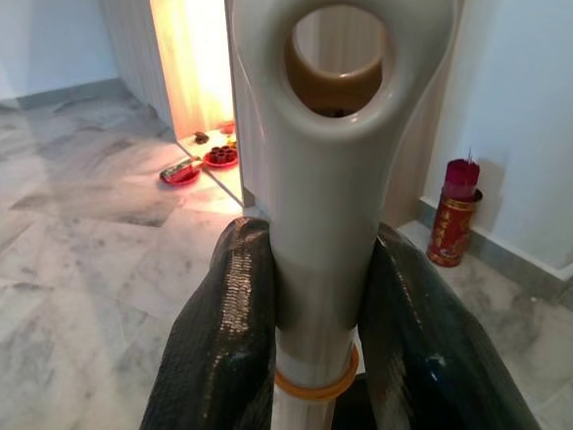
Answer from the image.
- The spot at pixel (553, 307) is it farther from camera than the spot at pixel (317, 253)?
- Yes.
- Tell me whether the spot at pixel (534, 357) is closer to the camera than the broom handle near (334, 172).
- No.
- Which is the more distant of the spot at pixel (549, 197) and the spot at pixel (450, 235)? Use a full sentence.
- Between the spot at pixel (549, 197) and the spot at pixel (450, 235), the more distant from the lens is the spot at pixel (450, 235).
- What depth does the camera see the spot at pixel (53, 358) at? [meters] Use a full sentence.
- From where the picture was taken, the spot at pixel (53, 358) is about 0.928 m away.
